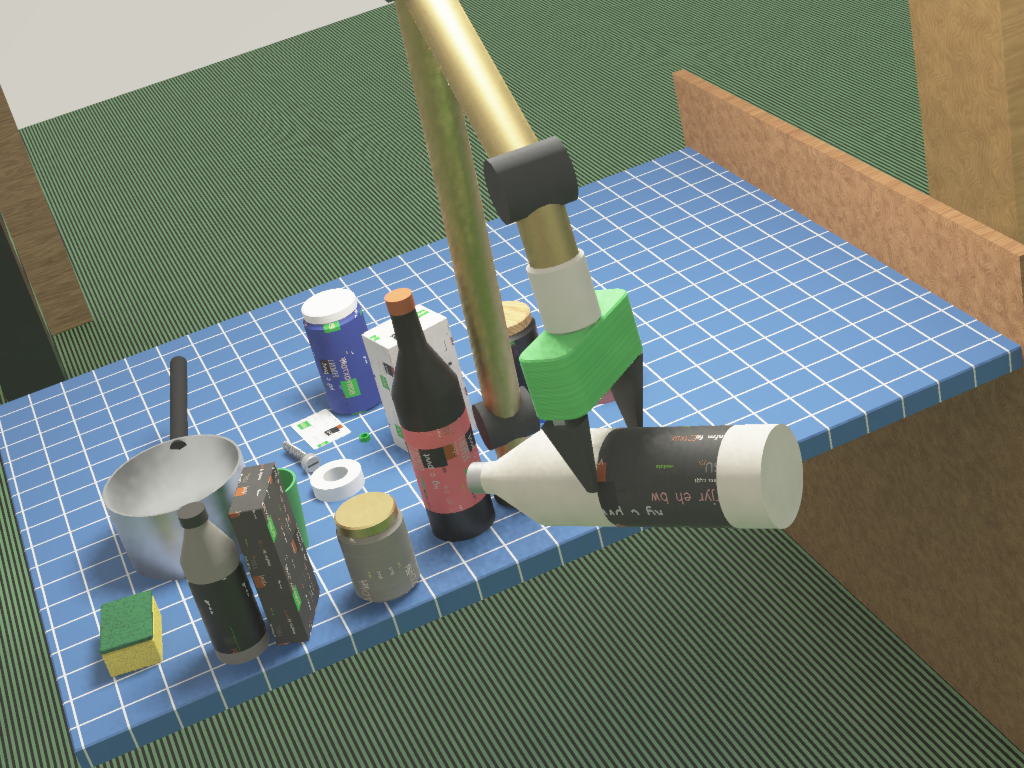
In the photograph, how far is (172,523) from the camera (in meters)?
1.915

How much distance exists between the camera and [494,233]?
102.32 inches

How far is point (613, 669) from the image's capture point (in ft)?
9.040

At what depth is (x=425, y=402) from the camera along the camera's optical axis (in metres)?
1.805

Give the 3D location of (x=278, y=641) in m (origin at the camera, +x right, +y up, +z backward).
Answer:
(-0.252, -0.278, -1.799)

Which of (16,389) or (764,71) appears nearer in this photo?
(16,389)

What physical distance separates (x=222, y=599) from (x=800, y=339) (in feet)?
2.666

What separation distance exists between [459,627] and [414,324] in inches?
49.51

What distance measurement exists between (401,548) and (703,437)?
0.503 metres

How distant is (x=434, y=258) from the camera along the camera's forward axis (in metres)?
2.569

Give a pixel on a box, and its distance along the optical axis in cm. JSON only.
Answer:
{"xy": [275, 553], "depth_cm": 174.0}

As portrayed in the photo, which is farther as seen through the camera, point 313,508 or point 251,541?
point 313,508

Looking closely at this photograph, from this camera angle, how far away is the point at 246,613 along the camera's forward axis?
5.810 feet

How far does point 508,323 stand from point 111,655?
2.000 feet

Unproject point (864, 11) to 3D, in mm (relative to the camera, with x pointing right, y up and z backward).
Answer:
(1089, 1150, -5153)

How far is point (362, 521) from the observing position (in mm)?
1785

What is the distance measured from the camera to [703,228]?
245.0cm

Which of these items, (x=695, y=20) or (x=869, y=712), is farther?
(x=695, y=20)
